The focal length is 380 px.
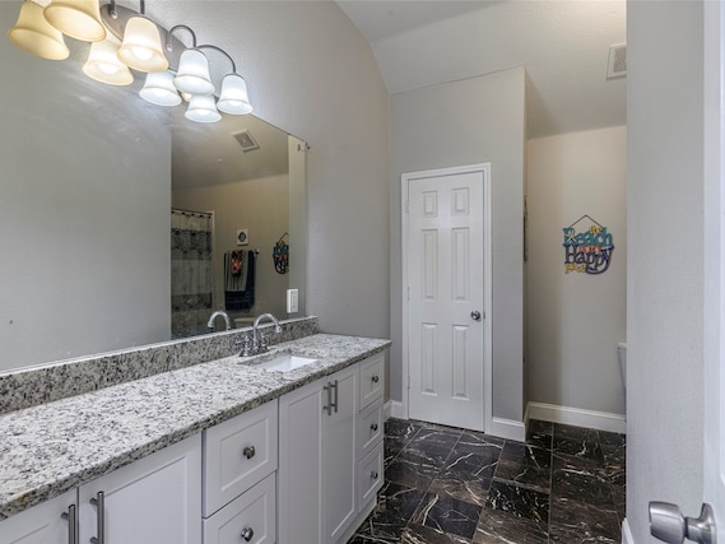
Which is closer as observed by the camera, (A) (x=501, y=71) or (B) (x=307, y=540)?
(B) (x=307, y=540)

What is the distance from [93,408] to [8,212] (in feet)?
2.01

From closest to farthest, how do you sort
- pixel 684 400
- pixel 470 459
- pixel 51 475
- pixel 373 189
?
1. pixel 51 475
2. pixel 684 400
3. pixel 470 459
4. pixel 373 189

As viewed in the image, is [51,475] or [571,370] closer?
[51,475]

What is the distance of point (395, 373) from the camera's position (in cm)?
341

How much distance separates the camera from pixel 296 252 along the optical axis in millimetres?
2279

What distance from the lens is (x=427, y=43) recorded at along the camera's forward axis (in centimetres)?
299

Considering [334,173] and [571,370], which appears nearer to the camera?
[334,173]

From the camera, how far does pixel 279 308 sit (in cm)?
217

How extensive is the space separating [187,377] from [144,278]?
422mm

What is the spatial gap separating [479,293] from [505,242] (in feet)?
1.47

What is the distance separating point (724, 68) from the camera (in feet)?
1.54

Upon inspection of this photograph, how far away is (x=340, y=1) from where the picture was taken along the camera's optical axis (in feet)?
8.82

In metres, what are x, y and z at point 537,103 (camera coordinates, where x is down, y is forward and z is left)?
(-1.41, 3.21, -1.46)

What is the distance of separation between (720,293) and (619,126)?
343 centimetres

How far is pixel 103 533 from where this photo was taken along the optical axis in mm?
791

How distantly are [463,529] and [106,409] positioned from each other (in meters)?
1.76

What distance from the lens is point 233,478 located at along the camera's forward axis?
1122mm

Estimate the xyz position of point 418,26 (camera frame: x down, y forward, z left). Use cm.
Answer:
(-188, 290, -43)

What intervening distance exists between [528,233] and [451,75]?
1472 millimetres

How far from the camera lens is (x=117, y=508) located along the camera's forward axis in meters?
0.82

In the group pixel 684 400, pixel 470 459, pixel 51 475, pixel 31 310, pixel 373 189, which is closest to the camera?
pixel 51 475

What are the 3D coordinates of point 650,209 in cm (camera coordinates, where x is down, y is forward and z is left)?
(-20, 126, -94)
